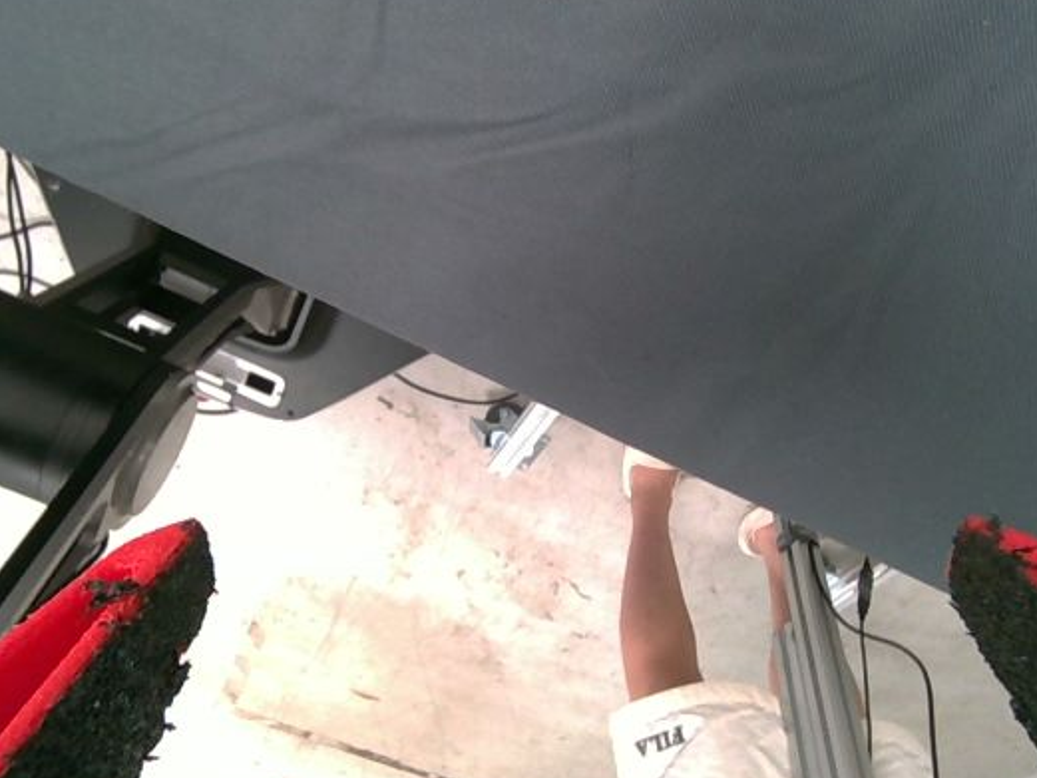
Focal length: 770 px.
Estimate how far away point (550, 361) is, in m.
0.262
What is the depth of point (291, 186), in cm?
23.5
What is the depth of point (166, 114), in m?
0.226
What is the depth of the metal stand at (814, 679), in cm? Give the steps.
Physical span ≈ 8.1 cm
Endpoints: (784, 684), (851, 673)
Span in pixels = √((851 − 784)² + (684 − 673)²) = 68 px
Depth = focal length × physical span ÷ span in pixels = 770 × 8.1 ÷ 68 = 91.7 cm
